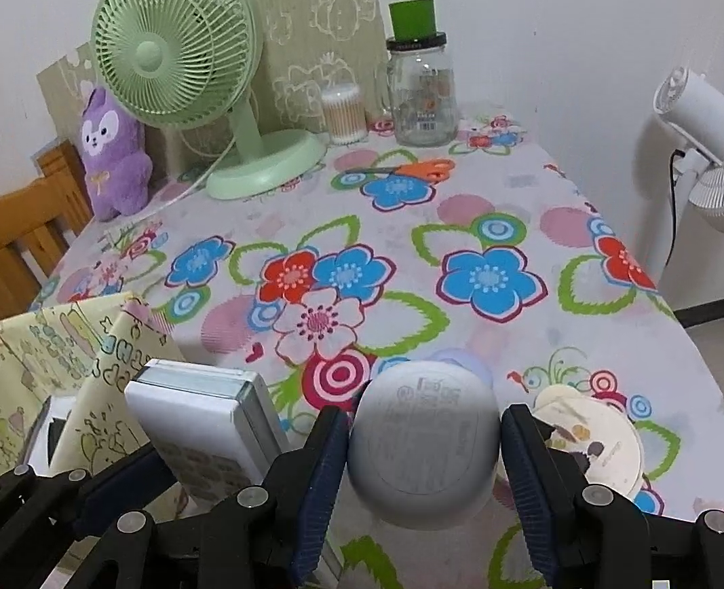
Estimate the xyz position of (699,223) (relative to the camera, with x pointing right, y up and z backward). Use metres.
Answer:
(0.783, 0.181, -0.737)

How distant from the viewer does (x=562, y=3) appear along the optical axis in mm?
467

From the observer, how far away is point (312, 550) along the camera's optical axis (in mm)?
76

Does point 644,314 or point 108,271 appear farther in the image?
point 108,271

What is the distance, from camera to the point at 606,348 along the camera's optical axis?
0.760ft

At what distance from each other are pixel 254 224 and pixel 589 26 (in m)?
0.579

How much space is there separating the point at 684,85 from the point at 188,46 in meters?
0.619

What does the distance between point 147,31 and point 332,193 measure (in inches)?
10.94

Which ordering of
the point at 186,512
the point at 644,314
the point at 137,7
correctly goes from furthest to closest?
the point at 137,7 → the point at 644,314 → the point at 186,512

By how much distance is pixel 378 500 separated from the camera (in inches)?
4.20

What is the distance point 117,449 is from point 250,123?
0.443 m

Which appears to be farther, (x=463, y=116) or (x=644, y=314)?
(x=463, y=116)

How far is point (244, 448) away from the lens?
0.335 ft

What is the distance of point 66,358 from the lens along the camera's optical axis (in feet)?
0.830

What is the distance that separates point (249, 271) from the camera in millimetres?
377

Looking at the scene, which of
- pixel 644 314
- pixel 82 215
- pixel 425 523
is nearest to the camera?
pixel 425 523

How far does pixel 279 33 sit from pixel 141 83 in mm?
244

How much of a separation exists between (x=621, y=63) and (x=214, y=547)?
0.774m

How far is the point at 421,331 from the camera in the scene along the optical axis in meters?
0.279

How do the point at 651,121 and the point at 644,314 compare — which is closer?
the point at 644,314

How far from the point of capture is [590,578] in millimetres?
55

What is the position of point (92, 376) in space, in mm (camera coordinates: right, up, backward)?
(-135, -38, -173)

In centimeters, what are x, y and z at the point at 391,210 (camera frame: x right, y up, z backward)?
(2.7, 8.1, -39.9)
